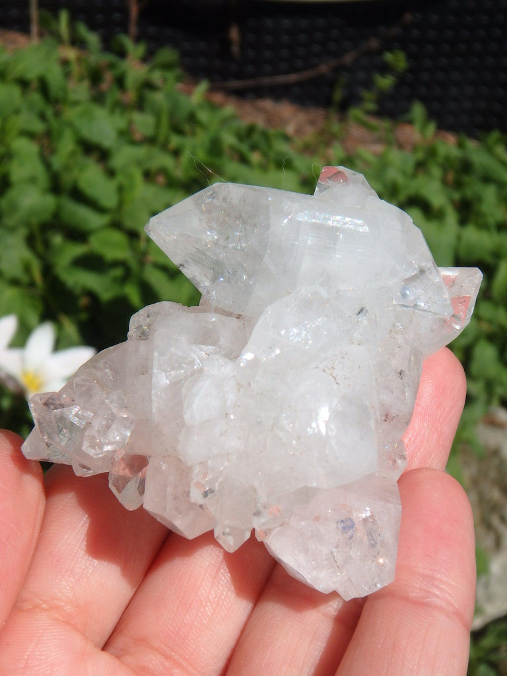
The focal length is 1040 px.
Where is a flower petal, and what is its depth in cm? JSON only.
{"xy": [65, 362], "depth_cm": 37.4}
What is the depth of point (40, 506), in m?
0.306
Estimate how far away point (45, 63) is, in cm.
46.1
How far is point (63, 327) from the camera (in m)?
0.410
